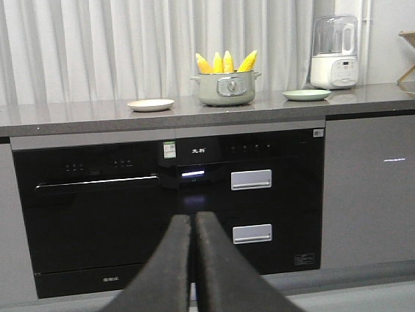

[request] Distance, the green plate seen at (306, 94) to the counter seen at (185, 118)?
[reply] 52 centimetres
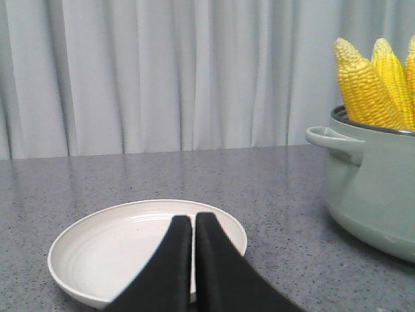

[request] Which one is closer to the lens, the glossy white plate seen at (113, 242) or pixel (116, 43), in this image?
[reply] the glossy white plate seen at (113, 242)
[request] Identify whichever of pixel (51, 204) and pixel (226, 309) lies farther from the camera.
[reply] pixel (51, 204)
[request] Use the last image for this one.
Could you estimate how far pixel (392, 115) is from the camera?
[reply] 38 centimetres
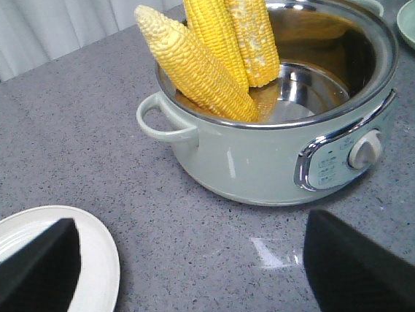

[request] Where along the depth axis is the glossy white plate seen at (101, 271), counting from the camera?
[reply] 36 centimetres
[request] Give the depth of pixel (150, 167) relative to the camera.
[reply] 46 centimetres
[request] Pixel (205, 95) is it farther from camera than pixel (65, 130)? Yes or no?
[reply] no
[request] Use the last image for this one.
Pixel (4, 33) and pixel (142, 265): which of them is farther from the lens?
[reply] pixel (4, 33)
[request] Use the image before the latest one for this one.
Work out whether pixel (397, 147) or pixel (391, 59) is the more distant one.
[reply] pixel (391, 59)
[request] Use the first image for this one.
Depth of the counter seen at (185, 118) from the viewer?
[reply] 132 centimetres
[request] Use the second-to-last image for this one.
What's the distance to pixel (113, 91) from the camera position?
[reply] 76 centimetres
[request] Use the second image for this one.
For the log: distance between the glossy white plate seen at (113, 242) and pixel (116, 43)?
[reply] 49 centimetres
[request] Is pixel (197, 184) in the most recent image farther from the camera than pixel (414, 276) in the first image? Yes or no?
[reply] no
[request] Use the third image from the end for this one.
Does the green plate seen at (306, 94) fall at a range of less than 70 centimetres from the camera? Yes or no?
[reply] no
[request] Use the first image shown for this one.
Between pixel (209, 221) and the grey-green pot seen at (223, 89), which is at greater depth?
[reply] the grey-green pot seen at (223, 89)
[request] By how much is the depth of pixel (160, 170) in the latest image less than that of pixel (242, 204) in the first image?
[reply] 100 centimetres
